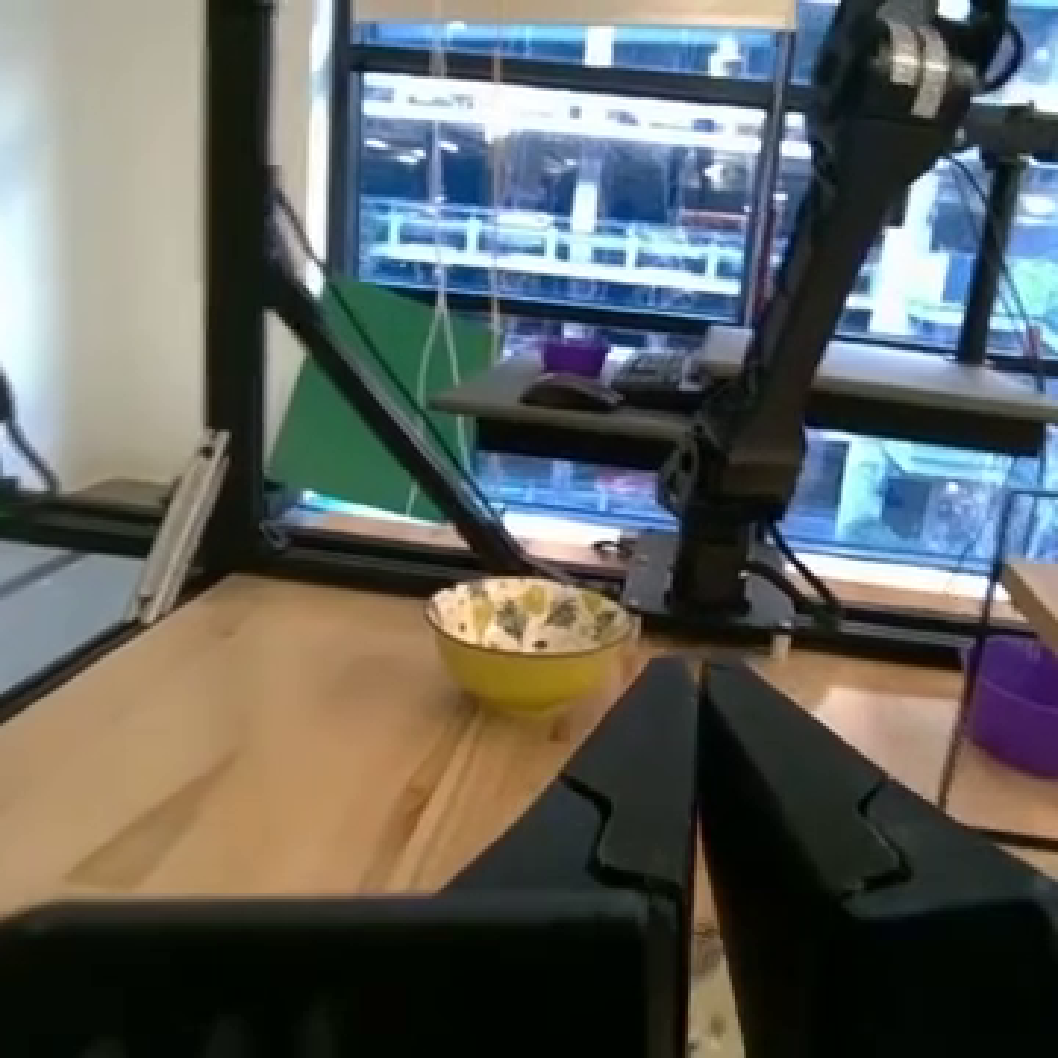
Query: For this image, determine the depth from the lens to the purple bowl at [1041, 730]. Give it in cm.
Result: 54.7 cm
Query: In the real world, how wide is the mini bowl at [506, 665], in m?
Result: 0.107 m
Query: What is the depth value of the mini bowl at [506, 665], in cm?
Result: 53.1 cm
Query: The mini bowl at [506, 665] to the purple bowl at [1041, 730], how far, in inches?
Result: 12.2 in
